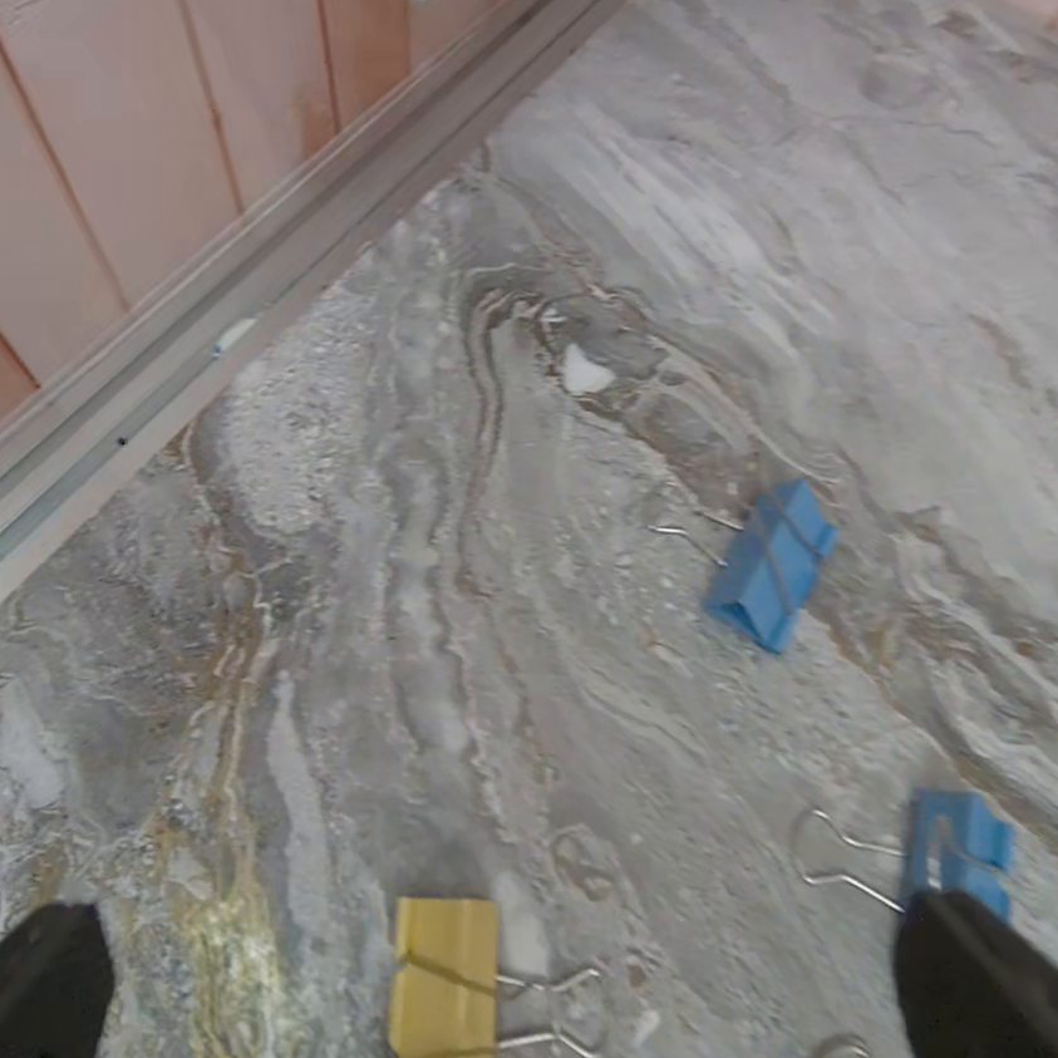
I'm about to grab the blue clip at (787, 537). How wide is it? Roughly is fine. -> 3cm
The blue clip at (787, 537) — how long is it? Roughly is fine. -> 5cm
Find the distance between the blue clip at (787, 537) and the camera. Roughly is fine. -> 28cm
